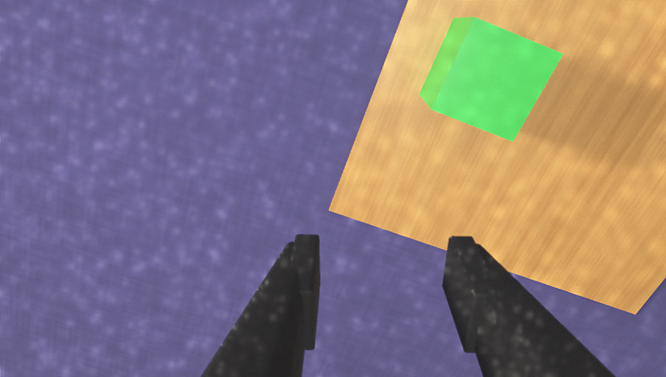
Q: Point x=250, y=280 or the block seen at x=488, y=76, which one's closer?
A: It's the block seen at x=488, y=76.
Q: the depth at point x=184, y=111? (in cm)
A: Approximately 22.3 centimeters.
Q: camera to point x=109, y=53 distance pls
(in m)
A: Estimated at 0.213 meters.
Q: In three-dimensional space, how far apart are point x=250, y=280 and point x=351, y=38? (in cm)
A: Somewhere around 16.1 centimeters.
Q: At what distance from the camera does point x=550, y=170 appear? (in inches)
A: Point x=550, y=170 sits about 8.7 inches away.
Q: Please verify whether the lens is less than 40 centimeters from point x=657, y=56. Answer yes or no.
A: yes
